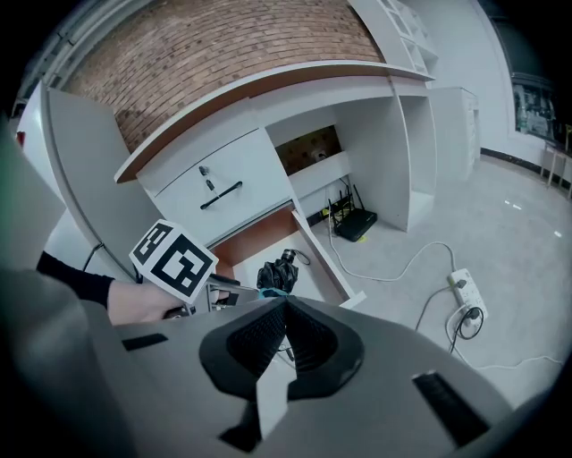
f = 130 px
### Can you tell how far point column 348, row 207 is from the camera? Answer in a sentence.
I'd estimate 95.3 cm.

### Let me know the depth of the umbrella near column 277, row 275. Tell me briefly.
33.7 cm, roughly.

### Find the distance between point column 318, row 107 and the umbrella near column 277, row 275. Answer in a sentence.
It comes to 44.6 cm.

